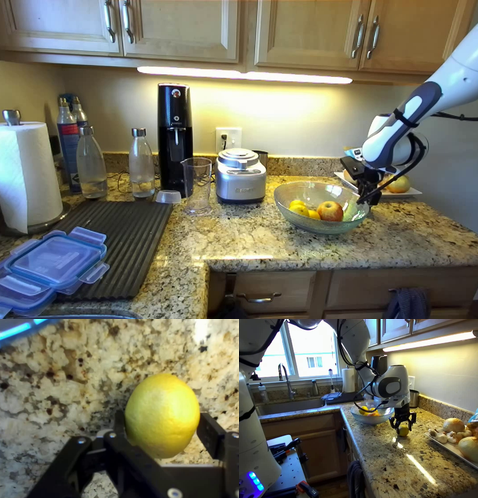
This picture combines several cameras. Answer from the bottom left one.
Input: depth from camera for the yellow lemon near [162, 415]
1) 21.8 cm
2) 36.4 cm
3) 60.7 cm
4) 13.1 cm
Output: 4
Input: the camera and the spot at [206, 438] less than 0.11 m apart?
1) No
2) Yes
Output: 1
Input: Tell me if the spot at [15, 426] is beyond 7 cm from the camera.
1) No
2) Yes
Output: 2
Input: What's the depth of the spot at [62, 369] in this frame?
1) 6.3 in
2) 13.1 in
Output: 1
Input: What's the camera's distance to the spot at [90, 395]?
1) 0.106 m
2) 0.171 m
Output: 2
